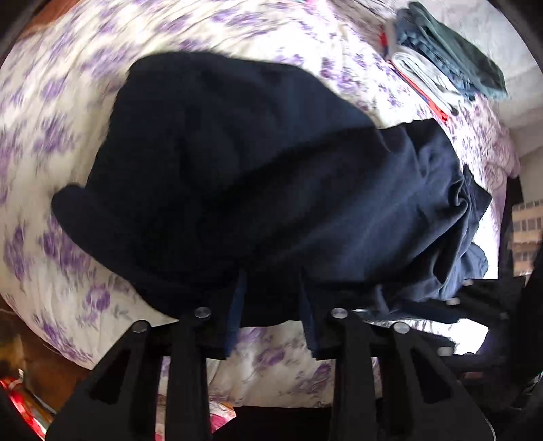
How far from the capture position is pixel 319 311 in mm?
82

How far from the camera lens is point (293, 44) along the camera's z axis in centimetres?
19.4

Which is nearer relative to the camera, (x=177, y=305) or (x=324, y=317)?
(x=324, y=317)

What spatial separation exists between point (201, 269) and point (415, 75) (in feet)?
1.680

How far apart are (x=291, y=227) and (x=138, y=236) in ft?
0.356

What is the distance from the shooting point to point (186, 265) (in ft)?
0.436

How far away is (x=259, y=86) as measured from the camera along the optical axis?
138 mm

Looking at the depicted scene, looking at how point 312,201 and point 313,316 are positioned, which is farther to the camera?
point 312,201

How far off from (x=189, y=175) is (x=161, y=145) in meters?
0.032

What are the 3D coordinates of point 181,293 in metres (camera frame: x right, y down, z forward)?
(-0.062, 0.051, 0.131)

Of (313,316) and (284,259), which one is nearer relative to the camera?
(313,316)

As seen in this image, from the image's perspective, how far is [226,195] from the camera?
0.141 metres

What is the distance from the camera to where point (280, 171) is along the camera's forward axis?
0.143 meters

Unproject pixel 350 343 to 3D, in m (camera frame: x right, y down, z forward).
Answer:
(0.029, 0.043, 0.061)

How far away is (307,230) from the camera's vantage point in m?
0.138

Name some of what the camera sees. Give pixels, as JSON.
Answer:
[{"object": "purple-flowered bedspread", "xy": [68, 119]}]

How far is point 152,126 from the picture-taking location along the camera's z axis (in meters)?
0.124

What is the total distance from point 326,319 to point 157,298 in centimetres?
11.9
